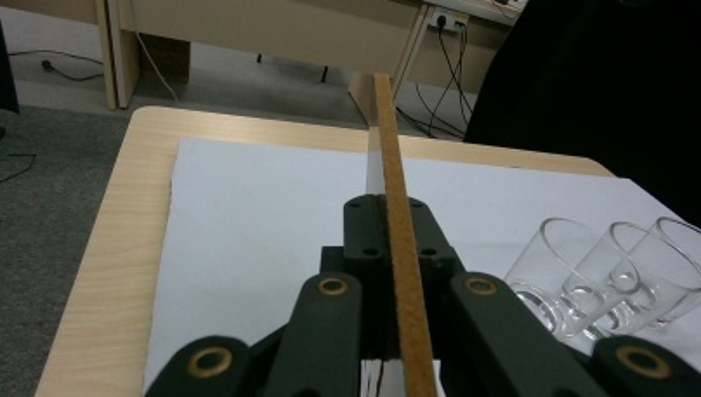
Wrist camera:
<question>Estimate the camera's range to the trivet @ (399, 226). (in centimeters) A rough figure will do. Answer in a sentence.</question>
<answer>The distance from the camera to the trivet @ (399, 226) is 8 cm.</answer>
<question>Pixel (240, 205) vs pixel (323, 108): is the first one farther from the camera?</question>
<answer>no</answer>
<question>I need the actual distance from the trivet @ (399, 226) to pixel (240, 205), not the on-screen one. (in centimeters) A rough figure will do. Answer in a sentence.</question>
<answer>distance from the trivet @ (399, 226) to pixel (240, 205) is roughly 28 cm</answer>
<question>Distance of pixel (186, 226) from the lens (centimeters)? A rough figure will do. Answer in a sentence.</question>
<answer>In this image, the depth of pixel (186, 226) is roughly 30 cm.</answer>
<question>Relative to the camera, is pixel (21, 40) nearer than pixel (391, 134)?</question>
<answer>no</answer>
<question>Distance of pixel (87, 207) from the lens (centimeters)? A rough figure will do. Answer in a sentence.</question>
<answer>The photo places pixel (87, 207) at a depth of 111 cm.</answer>
